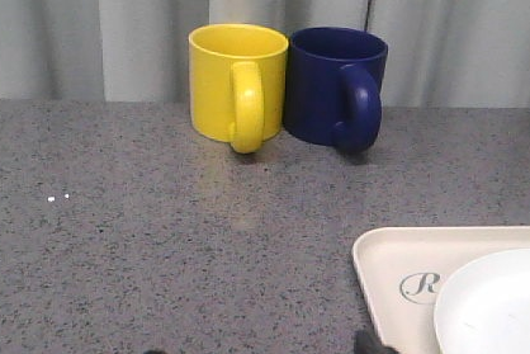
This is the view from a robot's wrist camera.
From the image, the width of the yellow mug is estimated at 8.3 cm.
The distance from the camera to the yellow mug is 51.6 cm.
